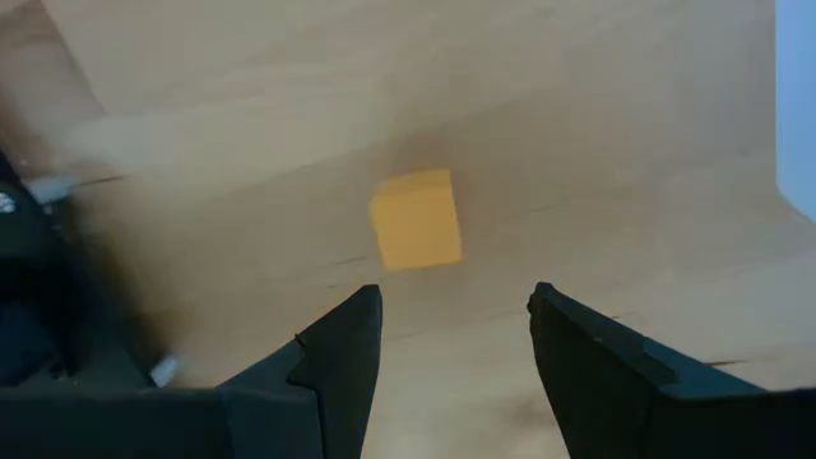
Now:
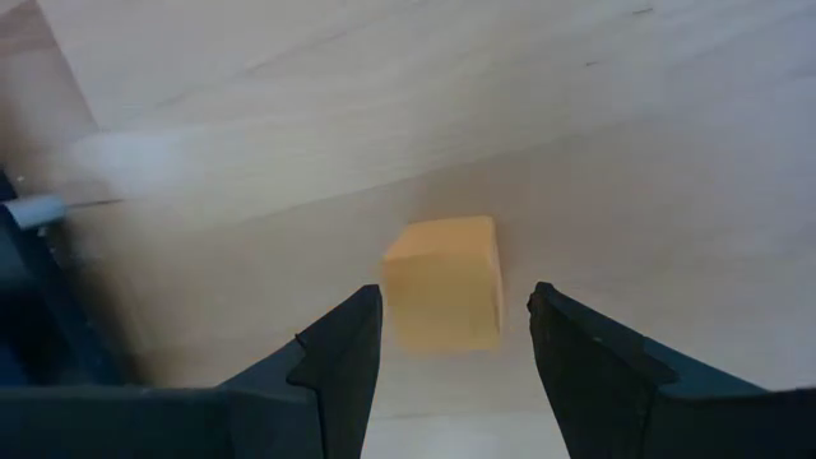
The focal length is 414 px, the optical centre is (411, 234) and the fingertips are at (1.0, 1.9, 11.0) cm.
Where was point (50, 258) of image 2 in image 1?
[55, 234]
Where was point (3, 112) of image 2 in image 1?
[4, 103]
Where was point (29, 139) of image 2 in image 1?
[31, 127]
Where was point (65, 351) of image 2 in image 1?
[84, 313]
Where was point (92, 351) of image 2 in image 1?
[102, 317]
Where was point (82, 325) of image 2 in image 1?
[93, 293]
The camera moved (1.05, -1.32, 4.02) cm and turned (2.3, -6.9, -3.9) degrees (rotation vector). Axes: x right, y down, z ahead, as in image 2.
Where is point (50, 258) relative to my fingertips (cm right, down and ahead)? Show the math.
In image 1: (55, 234)
Lens distortion: small
With the camera's turn undone = (55, 234) rotated by (-2.3, 6.9, 3.9) degrees = (134, 229)
Parallax in x = 134 - 50 = 84 px
Pixels from centre = 134 - 411 = -277 px
Depth = (focal length · move right - pixels from centre · move ahead) / parallax = (414 · 1.05 - (-277) · 4.02) / 84 = (434.7 - (-1113.54)) / 84 = 1548.24 / 84 = 18.4 cm
Right of the camera ≈ -16.3 cm
Down from the camera ≈ 1.1 cm
Offset = (right, down, depth) - fingertips = (-16.3, 1.1, 18.4) - (1.0, 1.9, 11.0) = (-17.3, -0.8, 7.4) cm
Between the fingers? no
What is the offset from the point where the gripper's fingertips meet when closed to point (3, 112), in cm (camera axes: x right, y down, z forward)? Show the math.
In image 1: (4, 103)
Lens distortion: small
With the camera's turn undone = (4, 103) rotated by (-2.3, 6.9, 3.9) degrees = (104, 110)
Parallax in x = 104 - 3 = 101 px
Pixels from centre = 104 - 411 = -307 px
Depth = (focal length · move right - pixels from centre · move ahead) / parallax = (414 · 1.05 - (-307) · 4.02) / 101 = (434.7 - (-1234.14)) / 101 = 1668.84 / 101 = 16.5 cm
Right of the camera ≈ -16.5 cm
Down from the camera ≈ -4.9 cm
Offset = (right, down, depth) - fingertips = (-16.5, -4.9, 16.5) - (1.0, 1.9, 11.0) = (-17.5, -6.8, 5.5) cm
Between the fingers? no
